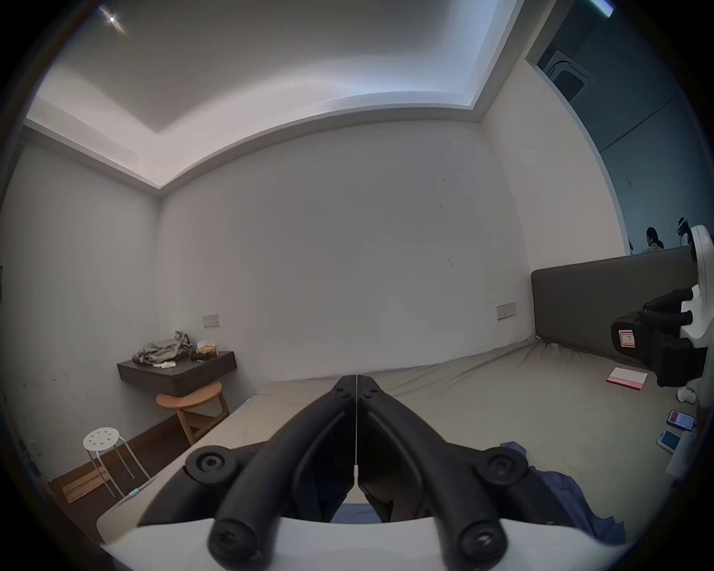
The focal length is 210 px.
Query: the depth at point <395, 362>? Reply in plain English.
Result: From where the picture was taken, point <395, 362> is about 1.30 m away.
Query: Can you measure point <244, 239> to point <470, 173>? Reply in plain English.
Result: The straight-line distance between point <244, 239> and point <470, 173> is 1.77 m.
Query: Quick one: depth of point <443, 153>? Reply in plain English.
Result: The range from the camera to point <443, 153> is 1.32 m.
